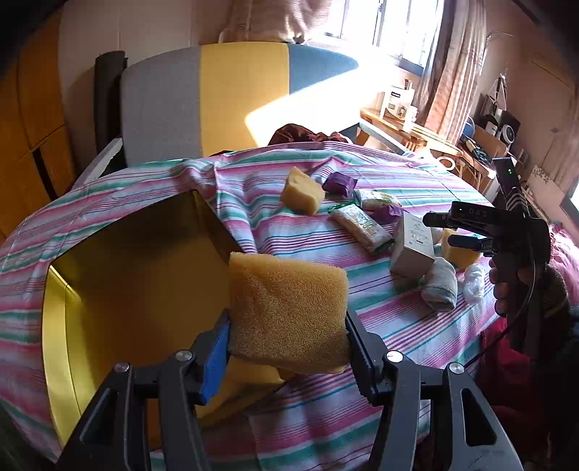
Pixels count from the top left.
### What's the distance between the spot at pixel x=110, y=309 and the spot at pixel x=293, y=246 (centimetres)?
26.8 centimeters

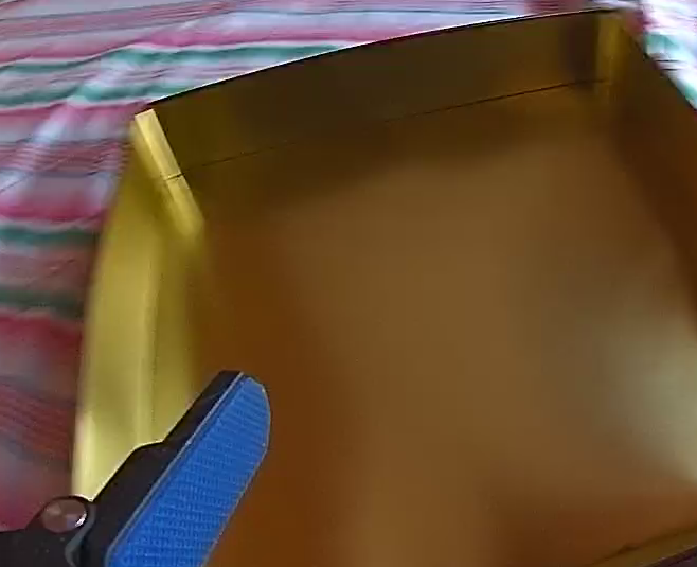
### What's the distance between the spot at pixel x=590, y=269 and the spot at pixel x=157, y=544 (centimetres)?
24.6 centimeters

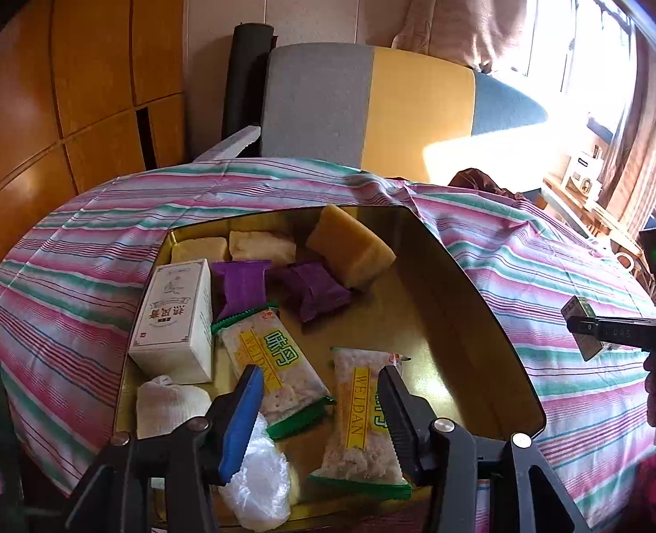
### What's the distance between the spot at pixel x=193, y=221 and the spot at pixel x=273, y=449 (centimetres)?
34.0 centimeters

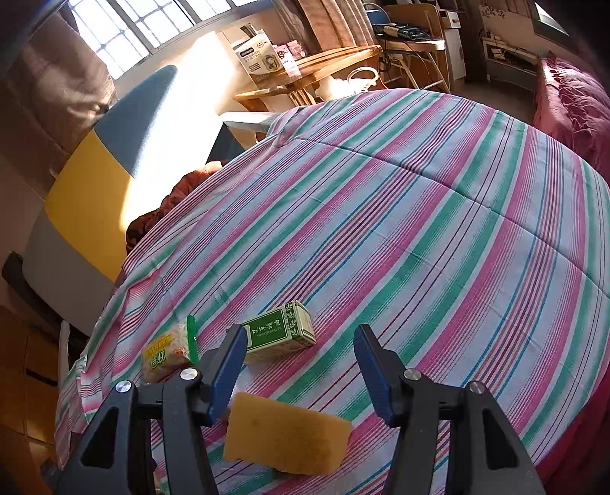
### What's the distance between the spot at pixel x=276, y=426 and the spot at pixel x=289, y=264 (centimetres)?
16.0 centimeters

